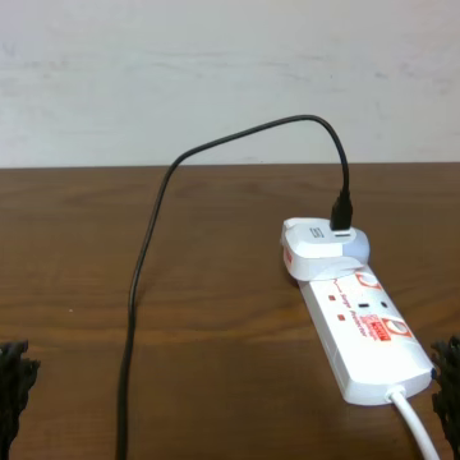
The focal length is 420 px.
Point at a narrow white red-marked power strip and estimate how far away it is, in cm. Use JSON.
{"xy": [376, 355], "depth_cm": 27.9}
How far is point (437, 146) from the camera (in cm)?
64.2
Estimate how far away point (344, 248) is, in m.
0.338
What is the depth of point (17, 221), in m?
0.472
